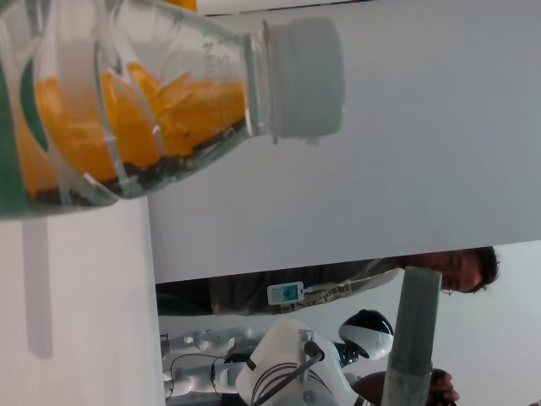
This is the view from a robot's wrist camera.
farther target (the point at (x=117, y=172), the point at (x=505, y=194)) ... the point at (x=505, y=194)
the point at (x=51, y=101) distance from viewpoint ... 113 millimeters
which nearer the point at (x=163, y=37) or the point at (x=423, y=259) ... the point at (x=163, y=37)
